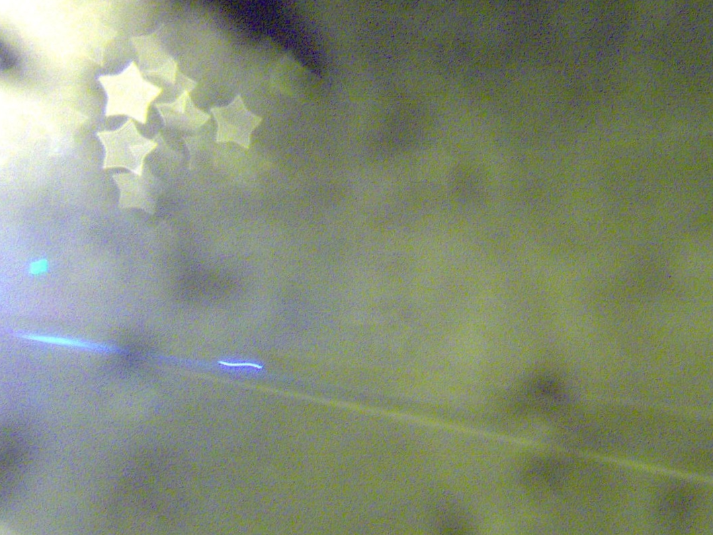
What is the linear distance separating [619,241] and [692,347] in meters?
1.25

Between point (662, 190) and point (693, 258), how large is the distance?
0.71m

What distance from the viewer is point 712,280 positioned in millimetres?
5850

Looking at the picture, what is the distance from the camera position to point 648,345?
624 cm

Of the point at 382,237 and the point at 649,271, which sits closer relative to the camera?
the point at 649,271

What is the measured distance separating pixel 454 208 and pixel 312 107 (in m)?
2.95

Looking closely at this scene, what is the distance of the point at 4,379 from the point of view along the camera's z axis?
939 cm

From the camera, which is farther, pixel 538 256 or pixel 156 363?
pixel 156 363

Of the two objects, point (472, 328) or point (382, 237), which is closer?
point (472, 328)

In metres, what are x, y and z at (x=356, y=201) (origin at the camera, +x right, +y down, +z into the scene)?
(0.02, -0.91, 9.54)

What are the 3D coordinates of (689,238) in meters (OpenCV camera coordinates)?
(3.16, -0.27, 6.06)

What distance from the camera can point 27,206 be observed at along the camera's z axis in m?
19.1

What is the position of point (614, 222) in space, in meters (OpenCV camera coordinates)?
(2.64, -0.44, 6.59)

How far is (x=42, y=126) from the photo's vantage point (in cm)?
1651

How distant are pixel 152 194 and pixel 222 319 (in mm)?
3590

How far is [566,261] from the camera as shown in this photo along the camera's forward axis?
701 cm

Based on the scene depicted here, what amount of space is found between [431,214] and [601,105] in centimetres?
263

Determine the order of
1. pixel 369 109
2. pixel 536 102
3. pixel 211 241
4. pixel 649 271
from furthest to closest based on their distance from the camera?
pixel 211 241
pixel 369 109
pixel 536 102
pixel 649 271

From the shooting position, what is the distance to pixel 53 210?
17961 mm

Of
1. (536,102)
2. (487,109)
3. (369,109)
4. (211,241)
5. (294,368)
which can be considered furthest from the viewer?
(211,241)

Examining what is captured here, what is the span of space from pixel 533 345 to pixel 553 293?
60 centimetres

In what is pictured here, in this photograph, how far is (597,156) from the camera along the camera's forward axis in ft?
21.9

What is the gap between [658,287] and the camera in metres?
6.23
